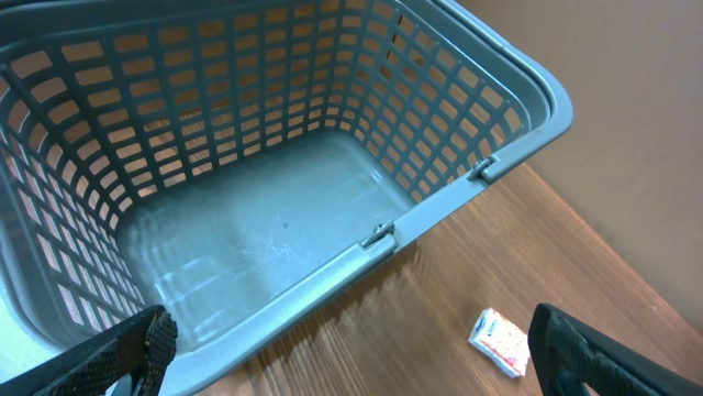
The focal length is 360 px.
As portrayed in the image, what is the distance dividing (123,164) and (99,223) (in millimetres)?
67

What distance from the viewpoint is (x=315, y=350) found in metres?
0.420

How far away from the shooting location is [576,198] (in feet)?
2.175

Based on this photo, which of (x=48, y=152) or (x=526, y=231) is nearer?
(x=48, y=152)

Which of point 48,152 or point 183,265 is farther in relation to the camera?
point 183,265

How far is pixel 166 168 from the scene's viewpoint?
42.7 cm

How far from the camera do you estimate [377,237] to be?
0.630ft

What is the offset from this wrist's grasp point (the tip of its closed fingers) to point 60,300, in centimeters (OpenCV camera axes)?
(-14.7, 1.8, 8.3)

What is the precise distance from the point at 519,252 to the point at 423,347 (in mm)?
239

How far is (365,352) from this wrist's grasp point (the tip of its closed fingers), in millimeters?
369

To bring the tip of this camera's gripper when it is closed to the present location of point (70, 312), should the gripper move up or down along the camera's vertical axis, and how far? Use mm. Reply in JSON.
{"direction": "down", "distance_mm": 25}

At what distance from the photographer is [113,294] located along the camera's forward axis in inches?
10.83

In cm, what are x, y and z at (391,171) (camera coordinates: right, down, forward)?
(6.0, -4.2, 54.2)

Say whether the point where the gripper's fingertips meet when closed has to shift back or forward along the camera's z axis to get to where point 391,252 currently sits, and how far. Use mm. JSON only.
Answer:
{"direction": "forward", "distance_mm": 98}

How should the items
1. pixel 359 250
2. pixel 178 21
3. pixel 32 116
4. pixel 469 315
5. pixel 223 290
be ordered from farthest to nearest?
pixel 469 315 → pixel 223 290 → pixel 178 21 → pixel 32 116 → pixel 359 250

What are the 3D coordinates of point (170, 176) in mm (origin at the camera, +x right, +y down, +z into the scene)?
(-225, -28, 439)

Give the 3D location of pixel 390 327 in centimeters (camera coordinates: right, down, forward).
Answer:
(4.9, 16.5, 45.7)

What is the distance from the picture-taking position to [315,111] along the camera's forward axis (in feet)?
1.743

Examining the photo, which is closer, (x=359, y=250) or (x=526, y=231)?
(x=359, y=250)

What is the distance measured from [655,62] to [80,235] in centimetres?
71.8

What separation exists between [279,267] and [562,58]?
0.569 meters

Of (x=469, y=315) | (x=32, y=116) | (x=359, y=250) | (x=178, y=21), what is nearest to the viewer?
(x=359, y=250)

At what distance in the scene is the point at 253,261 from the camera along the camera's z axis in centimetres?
43.8

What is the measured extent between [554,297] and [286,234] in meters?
0.414

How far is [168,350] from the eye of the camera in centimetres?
9.4

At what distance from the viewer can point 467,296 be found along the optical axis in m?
0.507

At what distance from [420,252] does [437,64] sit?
0.263m
